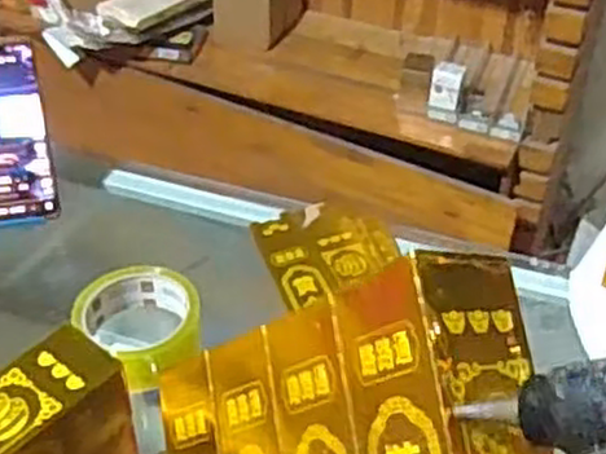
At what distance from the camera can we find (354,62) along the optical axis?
177.9cm

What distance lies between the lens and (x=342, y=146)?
167.7 centimetres

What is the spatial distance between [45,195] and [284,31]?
1.106 m

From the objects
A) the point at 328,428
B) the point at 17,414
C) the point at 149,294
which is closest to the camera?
the point at 328,428

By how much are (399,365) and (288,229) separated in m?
0.499

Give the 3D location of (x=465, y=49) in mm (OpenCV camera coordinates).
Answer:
(306, -334, 1762)

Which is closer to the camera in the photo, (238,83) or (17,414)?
(17,414)

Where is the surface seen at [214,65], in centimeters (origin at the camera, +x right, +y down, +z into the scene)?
(-16.4, -30.0, 174.0)

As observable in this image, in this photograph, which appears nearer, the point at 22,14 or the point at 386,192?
the point at 386,192

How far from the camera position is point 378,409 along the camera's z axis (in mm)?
290

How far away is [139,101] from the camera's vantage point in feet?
5.757

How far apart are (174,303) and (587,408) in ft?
1.718

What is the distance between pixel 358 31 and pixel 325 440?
156.7 centimetres

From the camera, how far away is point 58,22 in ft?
5.639

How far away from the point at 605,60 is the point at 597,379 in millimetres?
1624

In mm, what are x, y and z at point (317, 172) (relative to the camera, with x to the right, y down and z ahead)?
(27, -98, 1693)

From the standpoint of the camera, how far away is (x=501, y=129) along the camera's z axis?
62.64 inches

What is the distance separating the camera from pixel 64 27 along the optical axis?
1.710 metres

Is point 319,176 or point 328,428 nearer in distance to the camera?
point 328,428

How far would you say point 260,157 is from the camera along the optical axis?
1727 mm

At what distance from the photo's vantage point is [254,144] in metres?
1.725

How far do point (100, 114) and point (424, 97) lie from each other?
0.606 m

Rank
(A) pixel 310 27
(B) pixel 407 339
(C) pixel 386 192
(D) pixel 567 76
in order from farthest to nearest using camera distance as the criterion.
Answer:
(A) pixel 310 27, (C) pixel 386 192, (D) pixel 567 76, (B) pixel 407 339
